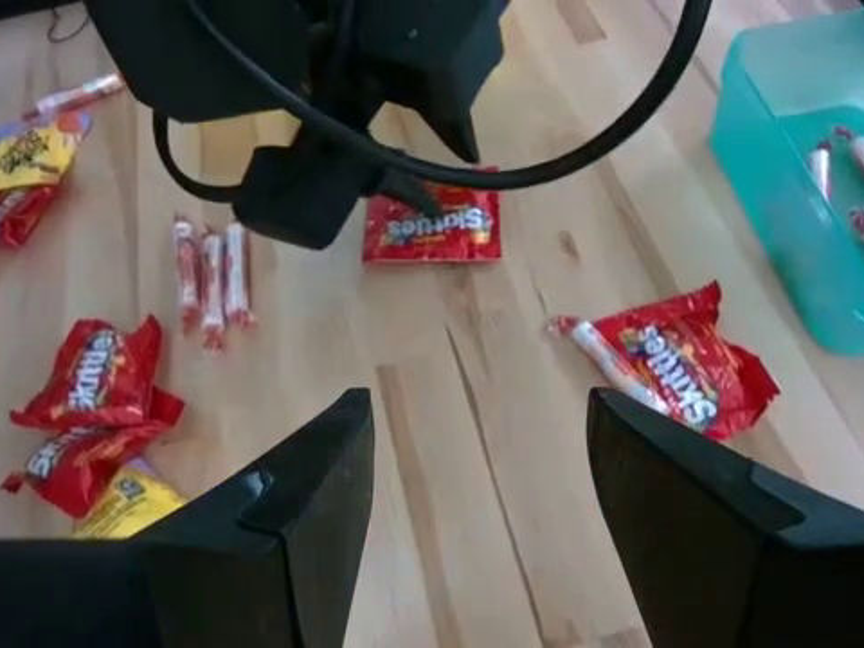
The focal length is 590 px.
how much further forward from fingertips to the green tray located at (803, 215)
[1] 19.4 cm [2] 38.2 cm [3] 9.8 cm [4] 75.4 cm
[1]
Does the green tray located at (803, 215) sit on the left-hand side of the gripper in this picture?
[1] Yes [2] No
[2]
